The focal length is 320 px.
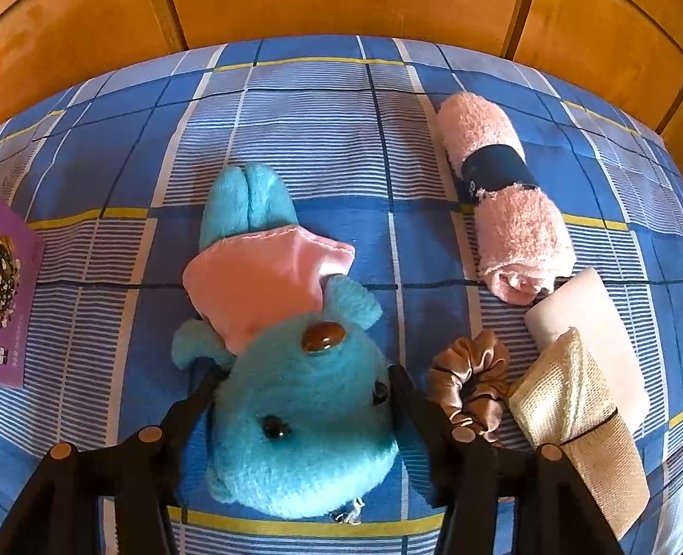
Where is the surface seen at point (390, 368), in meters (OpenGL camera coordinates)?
(0.018, -0.032, -0.108)

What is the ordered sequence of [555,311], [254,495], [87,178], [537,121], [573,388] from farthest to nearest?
1. [537,121]
2. [87,178]
3. [555,311]
4. [573,388]
5. [254,495]

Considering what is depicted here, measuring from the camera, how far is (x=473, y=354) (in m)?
0.132

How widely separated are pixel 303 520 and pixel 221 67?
0.336 meters

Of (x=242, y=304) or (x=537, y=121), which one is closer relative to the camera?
(x=242, y=304)

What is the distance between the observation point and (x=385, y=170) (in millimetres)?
184

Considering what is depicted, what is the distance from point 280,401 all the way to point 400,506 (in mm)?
79

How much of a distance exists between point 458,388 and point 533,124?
239mm

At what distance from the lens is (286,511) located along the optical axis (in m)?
0.082

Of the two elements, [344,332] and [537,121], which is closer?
[344,332]

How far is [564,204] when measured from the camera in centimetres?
19.0

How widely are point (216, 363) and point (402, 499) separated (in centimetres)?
10.0

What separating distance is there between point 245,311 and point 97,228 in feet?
0.423

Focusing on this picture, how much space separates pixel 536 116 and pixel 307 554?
356 millimetres

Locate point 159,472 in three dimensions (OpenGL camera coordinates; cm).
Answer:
(-4.3, -4.7, -5.7)

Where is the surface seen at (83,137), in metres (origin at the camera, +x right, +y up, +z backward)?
(-0.225, 0.129, -0.197)

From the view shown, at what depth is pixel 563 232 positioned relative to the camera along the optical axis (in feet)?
0.458

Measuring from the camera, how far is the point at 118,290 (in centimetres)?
14.4

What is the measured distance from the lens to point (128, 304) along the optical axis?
141 millimetres

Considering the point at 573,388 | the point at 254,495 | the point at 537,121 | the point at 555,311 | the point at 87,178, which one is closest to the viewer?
the point at 254,495

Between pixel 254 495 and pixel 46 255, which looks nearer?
pixel 254 495

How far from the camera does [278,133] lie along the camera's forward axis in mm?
194

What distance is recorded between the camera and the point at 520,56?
284 mm
